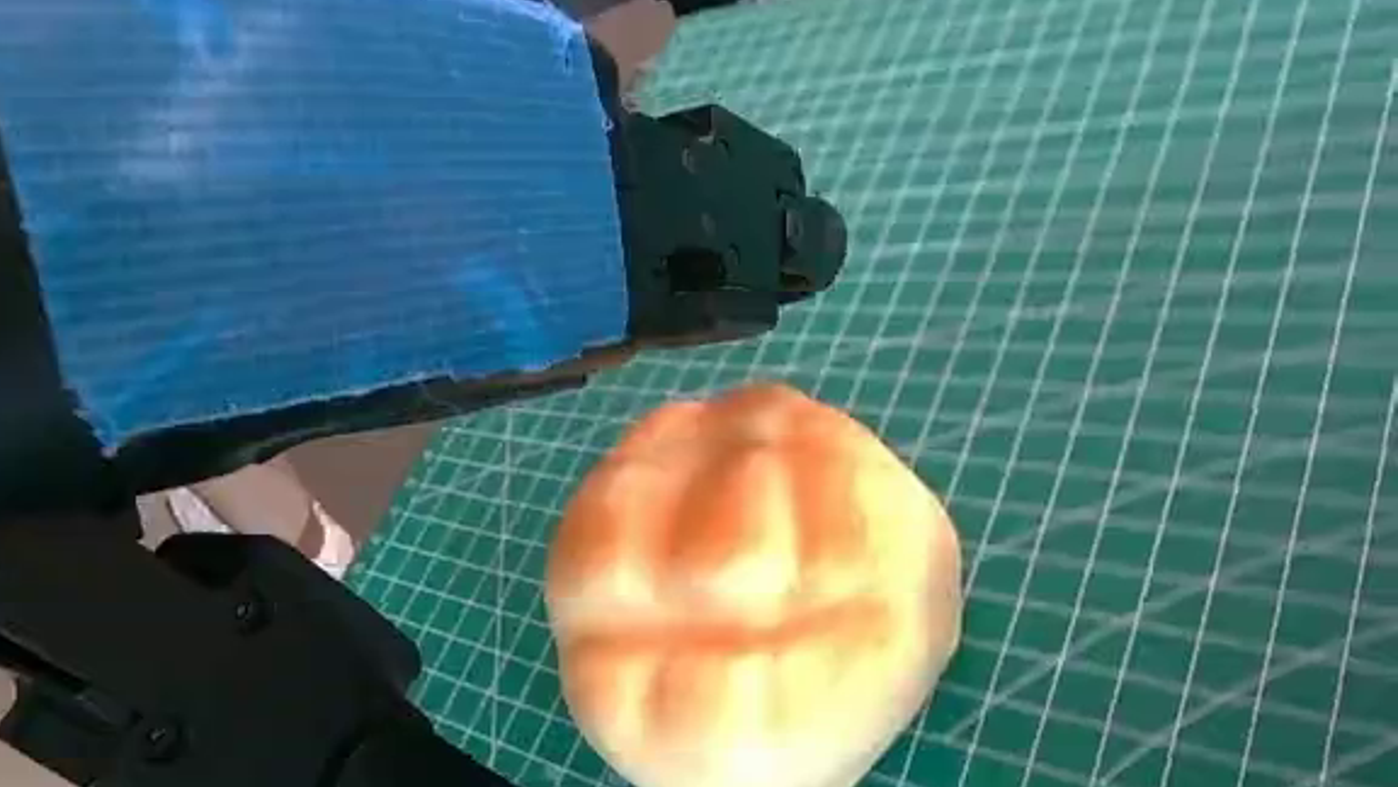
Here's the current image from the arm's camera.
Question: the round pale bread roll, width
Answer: 72 millimetres.

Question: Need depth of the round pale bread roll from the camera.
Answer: 153 millimetres.

